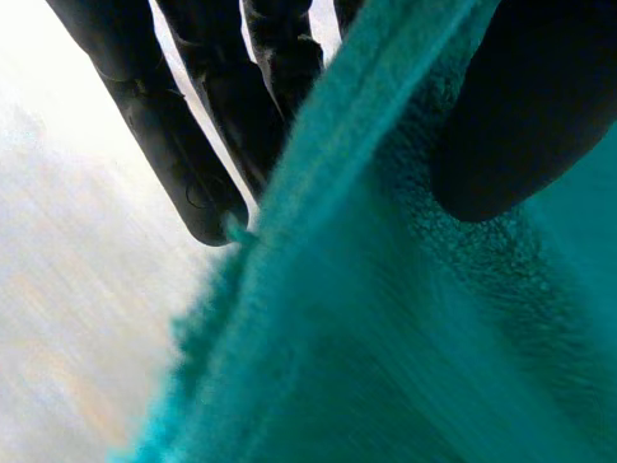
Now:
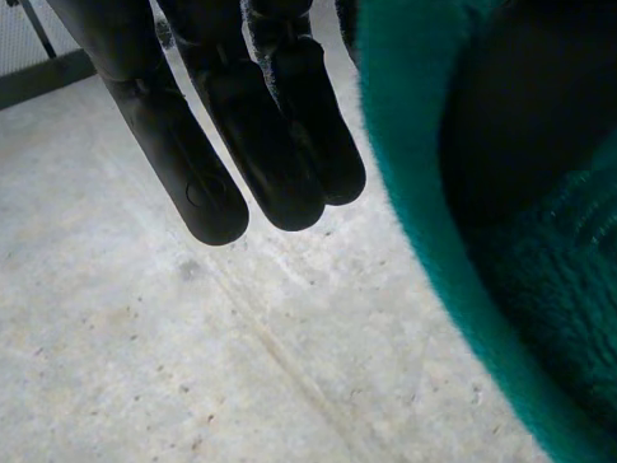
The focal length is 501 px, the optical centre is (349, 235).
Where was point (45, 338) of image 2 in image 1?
out of view
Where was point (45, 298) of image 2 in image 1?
out of view
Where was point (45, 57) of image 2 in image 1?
out of view
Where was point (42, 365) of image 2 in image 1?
out of view
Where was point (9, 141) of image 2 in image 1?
out of view
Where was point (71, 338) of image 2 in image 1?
out of view
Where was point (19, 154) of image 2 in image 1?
out of view
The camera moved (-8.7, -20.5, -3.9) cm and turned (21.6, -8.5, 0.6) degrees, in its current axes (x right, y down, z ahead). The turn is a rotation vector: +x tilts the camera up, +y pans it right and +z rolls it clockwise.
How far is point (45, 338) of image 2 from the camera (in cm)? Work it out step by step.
Match in image 1: out of view, so can't triangulate
Depth ≈ 80.8 cm
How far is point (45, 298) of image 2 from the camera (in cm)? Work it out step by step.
Match in image 1: out of view, so can't triangulate
Depth ≈ 86.0 cm
